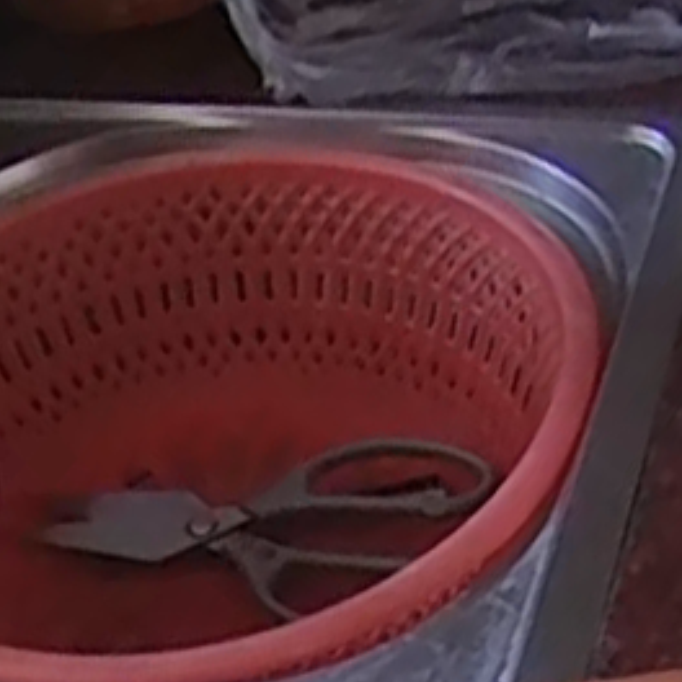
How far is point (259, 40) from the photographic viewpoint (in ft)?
2.334

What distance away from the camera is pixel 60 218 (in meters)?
0.695

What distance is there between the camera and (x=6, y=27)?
832 millimetres

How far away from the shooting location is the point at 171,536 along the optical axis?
25.41 inches

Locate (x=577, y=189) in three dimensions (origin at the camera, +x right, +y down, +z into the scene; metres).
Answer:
(0.098, -0.062, 0.640)

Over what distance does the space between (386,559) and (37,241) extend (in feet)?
0.731

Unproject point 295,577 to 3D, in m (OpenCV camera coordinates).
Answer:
(-0.018, 0.095, 0.607)

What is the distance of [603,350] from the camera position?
543 mm

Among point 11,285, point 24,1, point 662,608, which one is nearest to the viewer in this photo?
point 662,608

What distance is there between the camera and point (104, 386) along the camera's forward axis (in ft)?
2.377

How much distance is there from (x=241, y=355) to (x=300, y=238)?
63mm

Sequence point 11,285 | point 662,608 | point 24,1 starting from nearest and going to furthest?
point 662,608 < point 11,285 < point 24,1

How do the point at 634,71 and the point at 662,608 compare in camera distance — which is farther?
the point at 634,71

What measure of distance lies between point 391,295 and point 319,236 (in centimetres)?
4.4

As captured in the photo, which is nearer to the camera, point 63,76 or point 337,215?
point 337,215

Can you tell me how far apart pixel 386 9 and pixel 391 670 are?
379mm

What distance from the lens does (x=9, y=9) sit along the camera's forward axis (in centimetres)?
82.1

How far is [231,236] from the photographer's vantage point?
0.721 m

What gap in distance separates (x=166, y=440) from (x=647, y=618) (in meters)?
0.347

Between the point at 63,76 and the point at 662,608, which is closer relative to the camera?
the point at 662,608

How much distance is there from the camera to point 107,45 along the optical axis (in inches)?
31.50

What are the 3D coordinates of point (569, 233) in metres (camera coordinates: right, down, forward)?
(0.094, -0.044, 0.636)

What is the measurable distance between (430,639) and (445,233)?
0.871 feet
